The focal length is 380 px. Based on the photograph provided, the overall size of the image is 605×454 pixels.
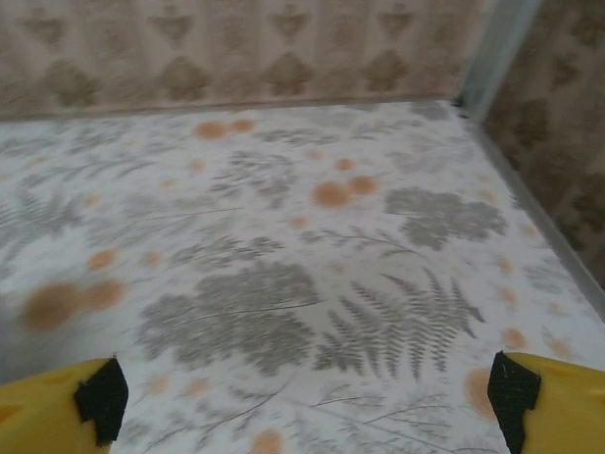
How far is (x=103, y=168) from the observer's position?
0.429 m

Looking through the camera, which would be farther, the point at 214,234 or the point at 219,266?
the point at 214,234

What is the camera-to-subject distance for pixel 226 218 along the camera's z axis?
15.49 inches

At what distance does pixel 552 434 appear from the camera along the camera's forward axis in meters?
0.072

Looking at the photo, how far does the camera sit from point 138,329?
0.312 metres

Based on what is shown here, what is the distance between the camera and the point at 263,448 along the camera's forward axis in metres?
0.263

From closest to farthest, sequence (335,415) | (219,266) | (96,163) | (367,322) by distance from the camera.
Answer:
1. (335,415)
2. (367,322)
3. (219,266)
4. (96,163)

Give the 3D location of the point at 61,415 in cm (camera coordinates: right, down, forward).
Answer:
(-4.5, 3.5, 7.1)

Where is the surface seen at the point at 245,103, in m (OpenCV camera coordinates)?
(-0.081, -0.176, 0.545)

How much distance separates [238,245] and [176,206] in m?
0.085

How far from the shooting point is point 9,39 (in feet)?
1.431

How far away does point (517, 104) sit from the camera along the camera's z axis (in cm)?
51.7

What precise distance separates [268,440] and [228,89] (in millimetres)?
437

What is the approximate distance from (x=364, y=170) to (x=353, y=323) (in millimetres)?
197

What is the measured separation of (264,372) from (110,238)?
0.654 ft

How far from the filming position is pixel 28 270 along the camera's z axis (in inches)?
13.43

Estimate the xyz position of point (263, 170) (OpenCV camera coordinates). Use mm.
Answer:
(-45, -65, 442)

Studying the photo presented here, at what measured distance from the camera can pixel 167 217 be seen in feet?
1.279

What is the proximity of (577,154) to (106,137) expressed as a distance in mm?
554

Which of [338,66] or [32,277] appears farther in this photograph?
[338,66]

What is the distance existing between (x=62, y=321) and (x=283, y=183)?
24.7 cm

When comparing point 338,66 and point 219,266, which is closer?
point 219,266

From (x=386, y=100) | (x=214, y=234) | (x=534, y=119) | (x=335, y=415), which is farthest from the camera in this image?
(x=386, y=100)
